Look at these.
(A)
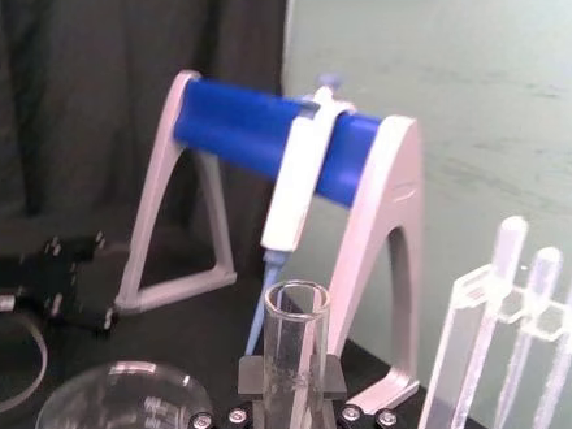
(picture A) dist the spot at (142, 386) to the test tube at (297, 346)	228 millimetres
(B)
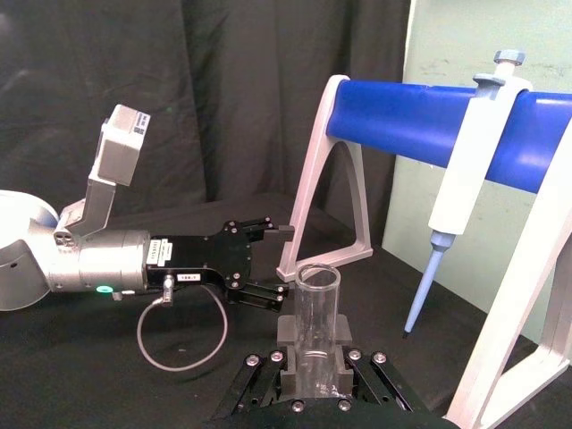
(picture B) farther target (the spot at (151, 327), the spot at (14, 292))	the spot at (151, 327)
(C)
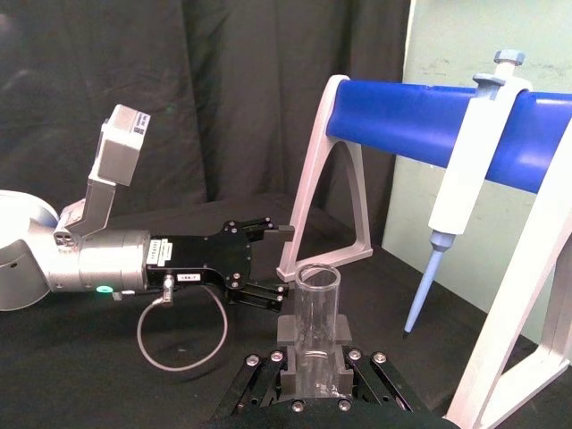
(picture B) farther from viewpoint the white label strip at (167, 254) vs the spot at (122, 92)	the spot at (122, 92)
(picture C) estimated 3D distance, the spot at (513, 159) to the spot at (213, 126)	602 millimetres
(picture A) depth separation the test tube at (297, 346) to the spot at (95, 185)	763 millimetres
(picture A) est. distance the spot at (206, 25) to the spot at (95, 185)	349 millimetres
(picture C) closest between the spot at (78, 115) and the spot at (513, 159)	the spot at (513, 159)
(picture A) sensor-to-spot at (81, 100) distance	824 millimetres
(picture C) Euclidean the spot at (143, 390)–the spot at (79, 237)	161 millimetres
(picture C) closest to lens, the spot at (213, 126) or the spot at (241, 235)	the spot at (241, 235)
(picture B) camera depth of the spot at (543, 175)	245 millimetres
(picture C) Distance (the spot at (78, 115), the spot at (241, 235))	467 millimetres
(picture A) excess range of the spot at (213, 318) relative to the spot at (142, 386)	291 millimetres
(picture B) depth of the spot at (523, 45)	613 millimetres
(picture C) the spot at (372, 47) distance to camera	798 millimetres
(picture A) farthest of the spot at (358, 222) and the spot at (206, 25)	the spot at (206, 25)
